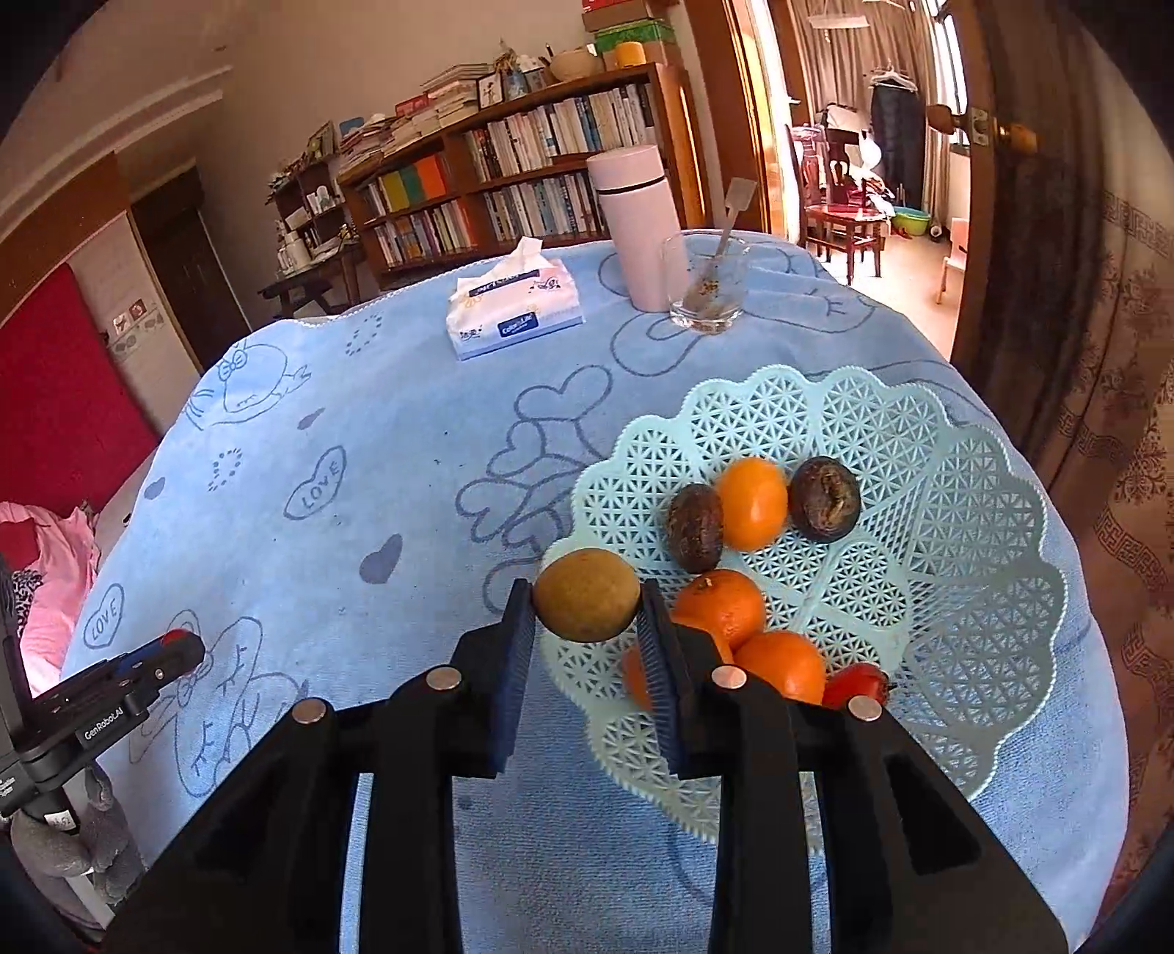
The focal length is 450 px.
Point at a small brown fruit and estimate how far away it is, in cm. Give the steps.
Pixel: (585, 595)
Endpoints: (533, 595), (639, 595)
Size in the image = 639 - 533 = 106 px
Actual size ≈ 2.8 cm
Depth = focal length × actual size / size in the image = 450 × 2.8 / 106 = 11.9 cm
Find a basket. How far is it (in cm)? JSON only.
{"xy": [953, 470], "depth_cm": 16.1}
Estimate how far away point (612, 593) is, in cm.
11.4
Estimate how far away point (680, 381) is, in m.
0.318
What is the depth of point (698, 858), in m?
0.119
